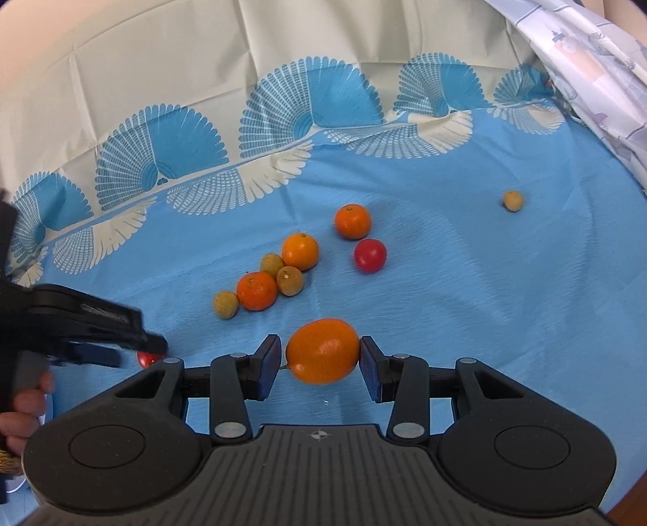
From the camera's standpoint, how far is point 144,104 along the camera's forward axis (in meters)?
0.406

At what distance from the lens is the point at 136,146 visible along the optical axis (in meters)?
0.439

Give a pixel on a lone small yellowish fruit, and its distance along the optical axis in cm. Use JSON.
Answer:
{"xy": [512, 200], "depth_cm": 29.7}

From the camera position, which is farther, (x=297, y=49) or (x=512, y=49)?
(x=512, y=49)

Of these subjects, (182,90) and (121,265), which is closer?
(121,265)

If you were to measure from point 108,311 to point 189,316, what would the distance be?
0.140 m

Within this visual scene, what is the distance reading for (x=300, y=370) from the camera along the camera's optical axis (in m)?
0.131

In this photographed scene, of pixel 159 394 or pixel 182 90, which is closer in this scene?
pixel 159 394

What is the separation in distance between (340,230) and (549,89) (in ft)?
2.518

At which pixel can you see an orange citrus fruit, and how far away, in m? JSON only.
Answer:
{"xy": [322, 350], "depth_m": 0.129}

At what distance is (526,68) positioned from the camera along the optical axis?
491mm

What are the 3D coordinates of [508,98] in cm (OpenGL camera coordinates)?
(46.0, 42.6, -55.0)

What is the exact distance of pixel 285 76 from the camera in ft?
1.446

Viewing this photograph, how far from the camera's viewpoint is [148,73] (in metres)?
0.379

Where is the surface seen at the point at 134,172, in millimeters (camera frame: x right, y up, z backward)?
(-346, 183, -461)

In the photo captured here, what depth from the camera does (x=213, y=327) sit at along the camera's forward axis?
270mm

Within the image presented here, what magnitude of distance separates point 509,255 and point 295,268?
209 mm

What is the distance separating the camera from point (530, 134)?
16.15 inches

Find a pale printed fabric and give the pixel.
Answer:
(586, 64)

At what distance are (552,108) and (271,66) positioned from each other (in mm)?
624
